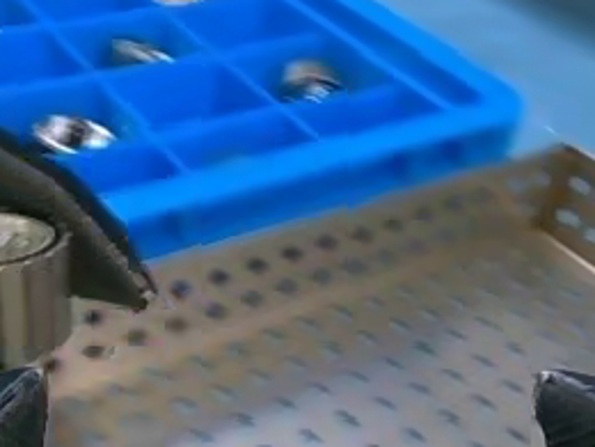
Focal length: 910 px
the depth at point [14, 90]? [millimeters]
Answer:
349 millimeters.
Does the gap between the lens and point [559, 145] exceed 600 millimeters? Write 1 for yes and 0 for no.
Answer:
0
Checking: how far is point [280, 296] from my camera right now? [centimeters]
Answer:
31.9 centimeters.
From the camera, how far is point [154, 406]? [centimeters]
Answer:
27.5 centimeters.
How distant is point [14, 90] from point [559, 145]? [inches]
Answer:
8.4 inches.
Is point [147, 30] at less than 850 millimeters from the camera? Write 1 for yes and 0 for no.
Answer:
1
